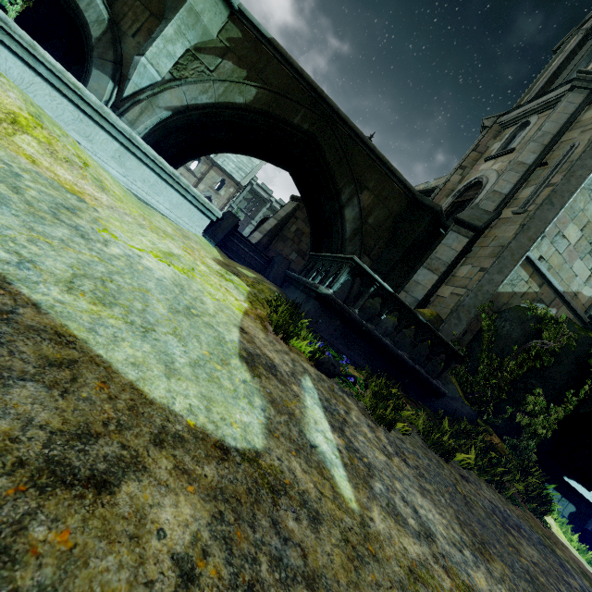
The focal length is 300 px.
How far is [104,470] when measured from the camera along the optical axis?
1004 mm

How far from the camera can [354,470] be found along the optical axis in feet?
8.50

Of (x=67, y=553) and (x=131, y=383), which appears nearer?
(x=67, y=553)

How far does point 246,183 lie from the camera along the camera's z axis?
141ft

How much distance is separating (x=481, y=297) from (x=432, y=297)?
2.52 metres

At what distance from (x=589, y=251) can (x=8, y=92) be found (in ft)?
46.0

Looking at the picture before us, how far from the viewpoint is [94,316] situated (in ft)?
5.74

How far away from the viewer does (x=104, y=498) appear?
918 millimetres

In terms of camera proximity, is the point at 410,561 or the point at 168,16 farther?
the point at 168,16

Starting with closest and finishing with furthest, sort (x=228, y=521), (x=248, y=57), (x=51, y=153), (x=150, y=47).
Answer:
1. (x=228, y=521)
2. (x=51, y=153)
3. (x=150, y=47)
4. (x=248, y=57)

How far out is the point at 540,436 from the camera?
800cm

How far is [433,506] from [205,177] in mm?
41853

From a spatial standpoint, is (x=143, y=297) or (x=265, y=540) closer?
(x=265, y=540)

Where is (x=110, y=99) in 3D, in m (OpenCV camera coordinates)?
(-5.08, -5.39, 8.11)

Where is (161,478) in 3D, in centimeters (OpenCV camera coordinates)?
(-52, 71, 115)

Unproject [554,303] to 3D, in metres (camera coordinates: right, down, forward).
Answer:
(8.07, 0.25, 9.24)

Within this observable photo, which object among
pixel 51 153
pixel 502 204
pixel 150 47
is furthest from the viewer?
pixel 502 204

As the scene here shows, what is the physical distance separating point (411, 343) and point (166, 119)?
9.08 m

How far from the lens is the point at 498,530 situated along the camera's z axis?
12.1 ft

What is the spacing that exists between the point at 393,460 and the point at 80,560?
3.40 m

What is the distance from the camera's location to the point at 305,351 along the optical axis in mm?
4504

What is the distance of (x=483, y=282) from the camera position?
28.6 feet

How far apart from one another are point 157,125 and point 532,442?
539 inches
